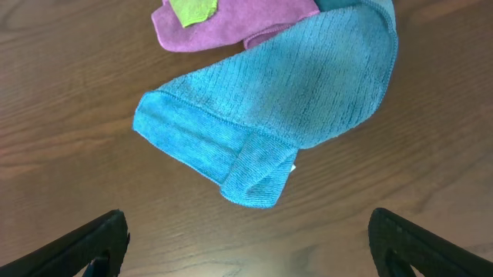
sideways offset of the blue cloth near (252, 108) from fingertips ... 0.7 centimeters right
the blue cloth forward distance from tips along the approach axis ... 18.2 centimeters
